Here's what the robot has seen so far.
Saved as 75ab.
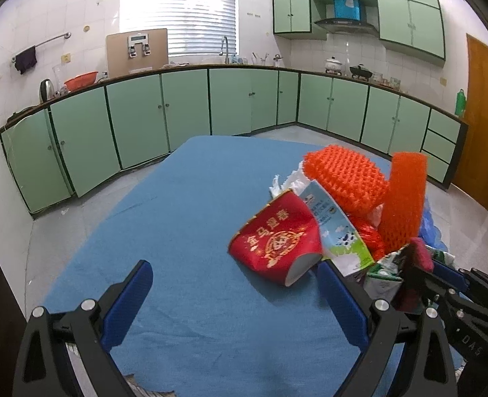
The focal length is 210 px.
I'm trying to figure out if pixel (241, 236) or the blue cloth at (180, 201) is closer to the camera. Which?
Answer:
Pixel (241, 236).
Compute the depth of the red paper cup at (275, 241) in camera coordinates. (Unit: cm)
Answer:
20.7 centimeters.
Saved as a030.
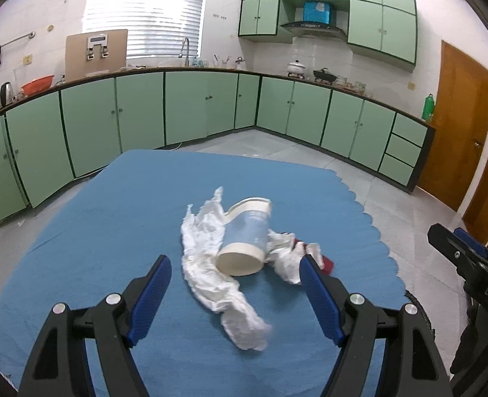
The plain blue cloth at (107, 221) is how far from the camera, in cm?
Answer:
25.3 centimeters.
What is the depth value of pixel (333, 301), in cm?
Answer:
7.0 centimeters.
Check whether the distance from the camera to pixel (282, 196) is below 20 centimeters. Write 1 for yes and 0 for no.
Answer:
0
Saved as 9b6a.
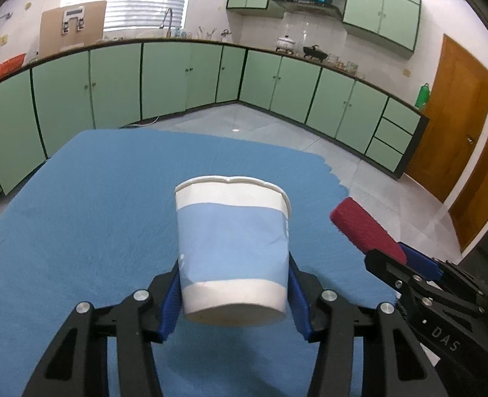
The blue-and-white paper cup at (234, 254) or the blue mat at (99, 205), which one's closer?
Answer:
The blue-and-white paper cup.
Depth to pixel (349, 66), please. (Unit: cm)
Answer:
154.3 centimeters.
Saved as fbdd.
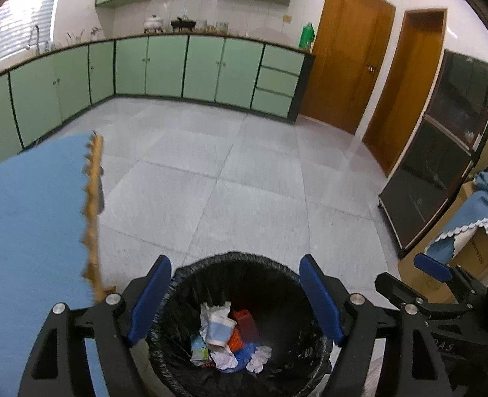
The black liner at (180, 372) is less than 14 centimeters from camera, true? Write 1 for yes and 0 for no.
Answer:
0
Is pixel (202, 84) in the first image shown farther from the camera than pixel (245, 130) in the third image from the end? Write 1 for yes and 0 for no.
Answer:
0
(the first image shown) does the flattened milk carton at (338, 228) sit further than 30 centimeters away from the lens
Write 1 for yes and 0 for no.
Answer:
0
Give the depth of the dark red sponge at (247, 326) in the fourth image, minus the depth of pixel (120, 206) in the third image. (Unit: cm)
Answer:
22.7 centimeters.
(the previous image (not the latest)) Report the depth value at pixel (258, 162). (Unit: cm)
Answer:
32.6 centimeters.
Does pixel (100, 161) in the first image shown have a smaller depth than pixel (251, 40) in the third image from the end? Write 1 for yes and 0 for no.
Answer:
1
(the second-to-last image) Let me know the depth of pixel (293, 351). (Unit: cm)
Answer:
12.7 centimeters.
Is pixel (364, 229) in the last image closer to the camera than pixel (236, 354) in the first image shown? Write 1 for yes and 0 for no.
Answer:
0
